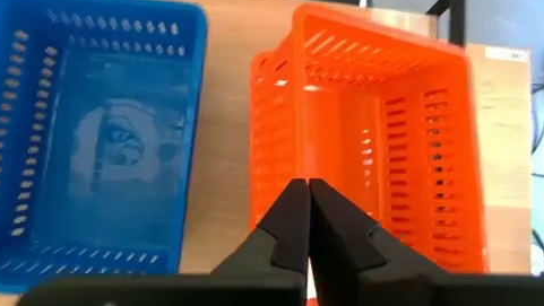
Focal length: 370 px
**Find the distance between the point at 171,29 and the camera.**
About 20.7 cm.

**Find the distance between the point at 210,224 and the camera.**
About 24.7 cm.

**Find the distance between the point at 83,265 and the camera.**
About 19.8 cm.

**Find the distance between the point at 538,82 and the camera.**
About 129.8 cm.

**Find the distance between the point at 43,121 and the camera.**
About 22.6 cm.

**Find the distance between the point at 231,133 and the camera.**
About 25.3 cm.

